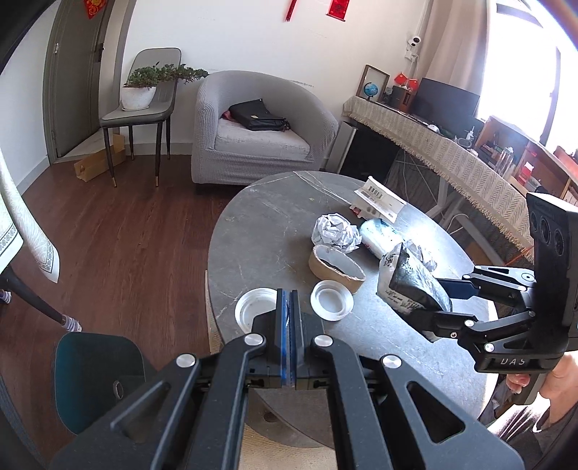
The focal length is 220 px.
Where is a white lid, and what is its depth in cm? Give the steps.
Location: (332, 300)
Edges: (315, 285), (346, 315)
Apparent size = sqrt((346 - 315)^2 + (315 - 285)^2) = 43 px
True size ≈ 4.0 cm
Distance from the camera = focal length * true size / apparent size = 220 * 4.0 / 43 = 20.5 cm
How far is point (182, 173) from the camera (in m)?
1.270
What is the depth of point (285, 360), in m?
0.073
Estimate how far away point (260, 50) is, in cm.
106.9
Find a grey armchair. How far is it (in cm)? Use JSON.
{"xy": [229, 154], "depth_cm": 95.5}
